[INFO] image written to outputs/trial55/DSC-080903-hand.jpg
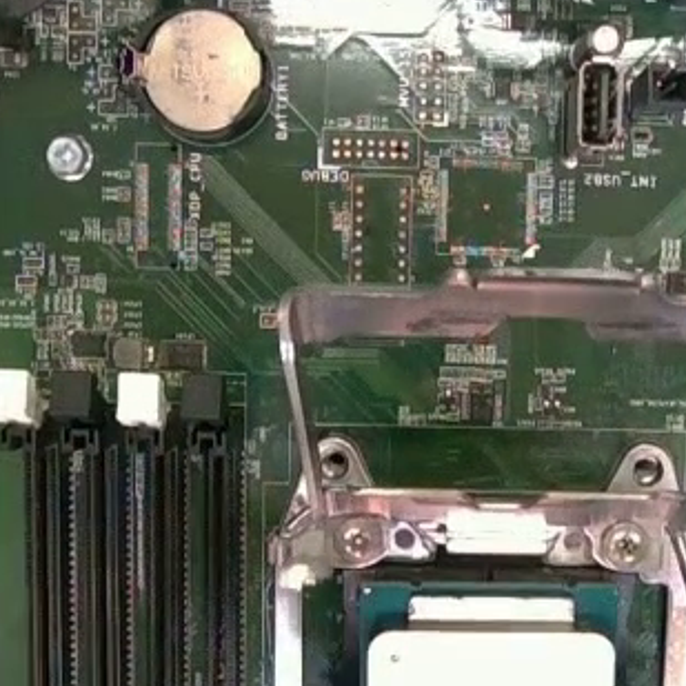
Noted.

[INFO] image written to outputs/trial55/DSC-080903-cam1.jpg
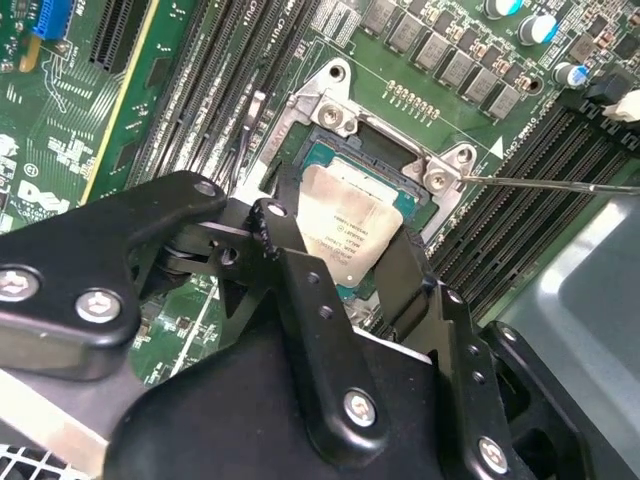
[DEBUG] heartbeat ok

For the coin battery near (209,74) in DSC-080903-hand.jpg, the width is 2.2 centimetres.
